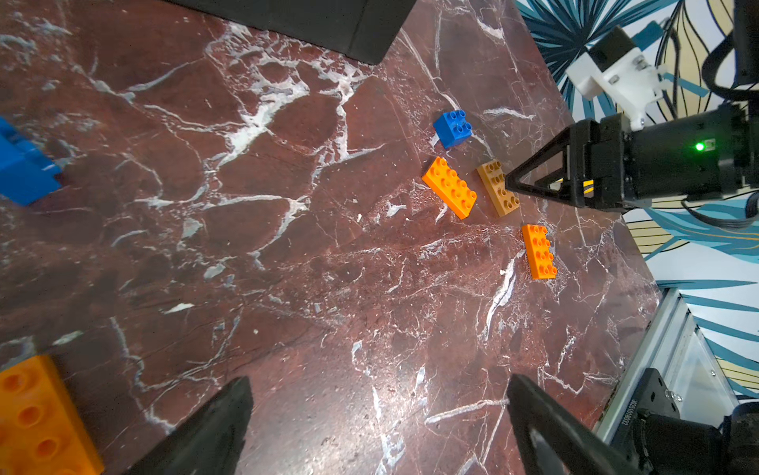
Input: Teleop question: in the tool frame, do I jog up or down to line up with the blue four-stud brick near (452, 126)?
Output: up
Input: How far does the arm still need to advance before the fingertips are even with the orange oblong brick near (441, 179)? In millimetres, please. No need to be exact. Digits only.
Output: 220
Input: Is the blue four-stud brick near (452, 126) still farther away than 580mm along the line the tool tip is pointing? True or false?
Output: False.
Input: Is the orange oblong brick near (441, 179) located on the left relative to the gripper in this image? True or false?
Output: False.
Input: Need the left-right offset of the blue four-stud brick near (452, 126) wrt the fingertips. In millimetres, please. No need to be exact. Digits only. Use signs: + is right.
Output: 84
